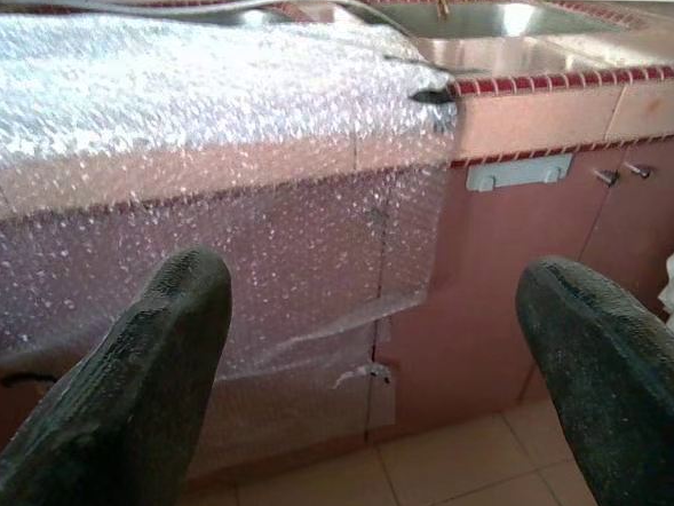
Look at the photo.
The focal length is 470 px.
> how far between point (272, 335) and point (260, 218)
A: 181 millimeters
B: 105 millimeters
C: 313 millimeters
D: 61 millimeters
A
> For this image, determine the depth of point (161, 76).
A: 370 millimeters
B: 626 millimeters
A
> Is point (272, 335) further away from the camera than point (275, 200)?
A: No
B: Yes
B
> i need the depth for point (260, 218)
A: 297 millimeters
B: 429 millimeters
B
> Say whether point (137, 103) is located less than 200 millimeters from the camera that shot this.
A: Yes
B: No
B
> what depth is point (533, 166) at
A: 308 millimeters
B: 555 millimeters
B
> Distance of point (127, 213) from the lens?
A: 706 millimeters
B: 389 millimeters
B
